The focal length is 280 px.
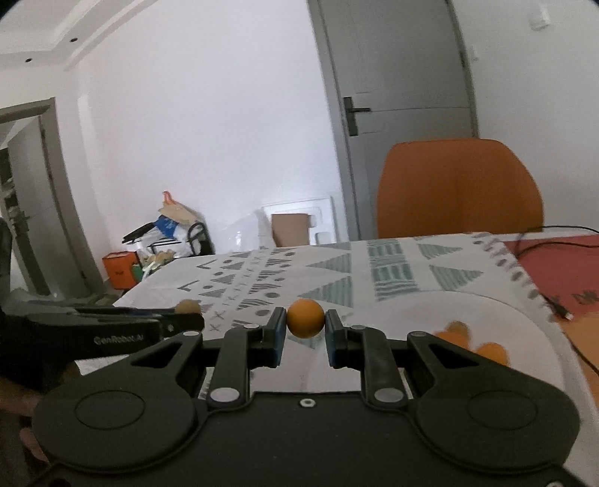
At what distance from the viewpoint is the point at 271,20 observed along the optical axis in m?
1.32

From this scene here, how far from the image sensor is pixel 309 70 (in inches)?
56.51

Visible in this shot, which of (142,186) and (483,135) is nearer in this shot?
(483,135)

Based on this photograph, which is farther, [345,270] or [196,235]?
[196,235]

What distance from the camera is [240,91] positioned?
155.6 cm

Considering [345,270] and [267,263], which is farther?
[267,263]

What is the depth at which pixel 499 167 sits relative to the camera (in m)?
0.62

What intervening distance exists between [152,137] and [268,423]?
7.468ft

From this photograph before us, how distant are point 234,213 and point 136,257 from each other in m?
1.04

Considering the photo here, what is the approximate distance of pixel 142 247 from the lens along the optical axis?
1.88m

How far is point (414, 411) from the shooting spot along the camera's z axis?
4.9 cm

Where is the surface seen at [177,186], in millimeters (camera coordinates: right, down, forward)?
(-981, -463, 1904)

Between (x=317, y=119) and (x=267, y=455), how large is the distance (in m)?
1.72

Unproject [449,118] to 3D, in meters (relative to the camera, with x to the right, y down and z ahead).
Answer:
(0.838, -0.769, 1.388)

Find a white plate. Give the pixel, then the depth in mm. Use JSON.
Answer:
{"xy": [468, 322], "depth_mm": 232}

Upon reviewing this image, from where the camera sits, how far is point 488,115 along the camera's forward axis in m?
1.18

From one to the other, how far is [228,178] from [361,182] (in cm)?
87.8

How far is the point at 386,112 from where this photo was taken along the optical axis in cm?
145.7

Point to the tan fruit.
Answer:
(188, 307)

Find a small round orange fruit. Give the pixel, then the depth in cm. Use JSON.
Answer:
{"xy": [305, 318], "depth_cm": 12.0}
